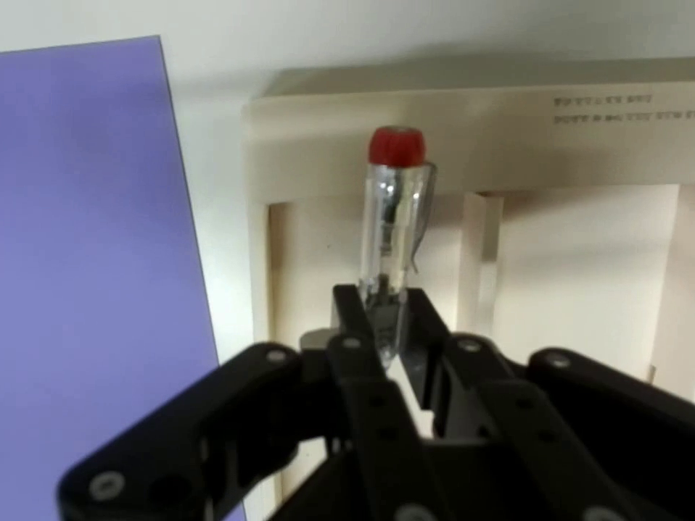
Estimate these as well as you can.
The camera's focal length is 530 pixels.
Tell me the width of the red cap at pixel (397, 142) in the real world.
1.5 centimeters wide.

